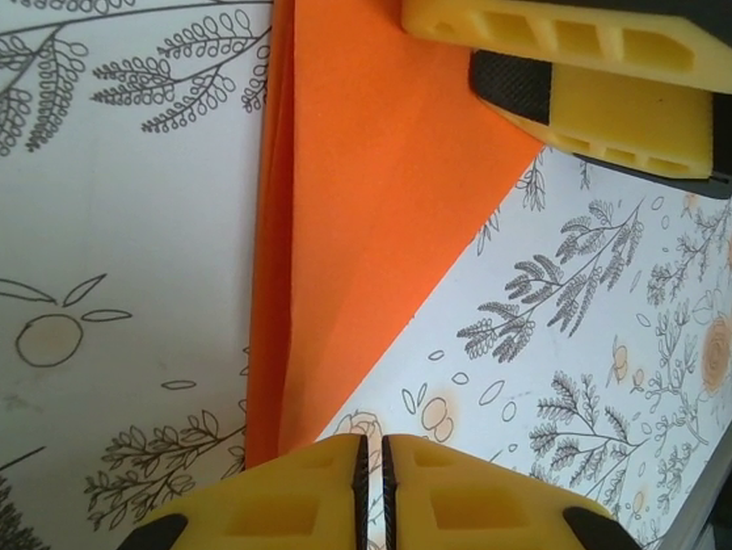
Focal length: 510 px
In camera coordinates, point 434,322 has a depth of 13 centimetres.
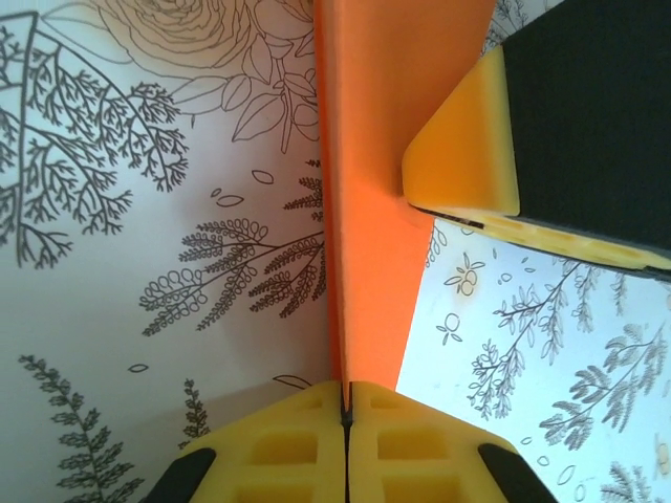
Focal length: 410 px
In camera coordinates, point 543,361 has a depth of 15 centimetres.
